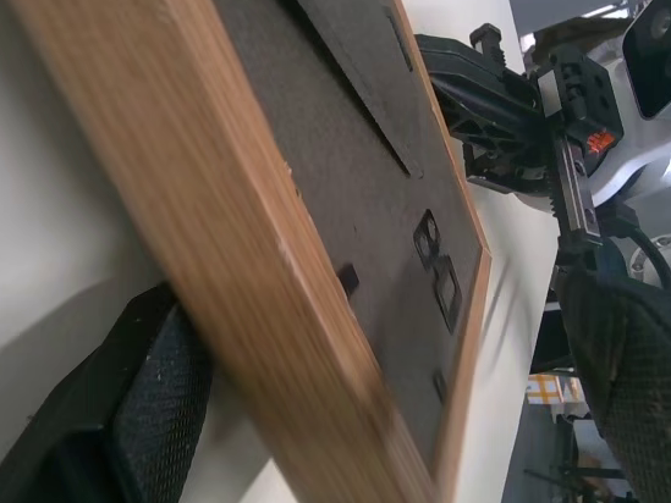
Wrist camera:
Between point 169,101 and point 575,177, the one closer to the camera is point 169,101.
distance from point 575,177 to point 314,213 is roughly 0.140 m
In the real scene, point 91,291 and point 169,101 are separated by 0.040 m, point to point.
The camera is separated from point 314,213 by 0.085 m.
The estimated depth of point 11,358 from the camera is 0.075 m.
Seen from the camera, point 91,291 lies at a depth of 0.085 m.
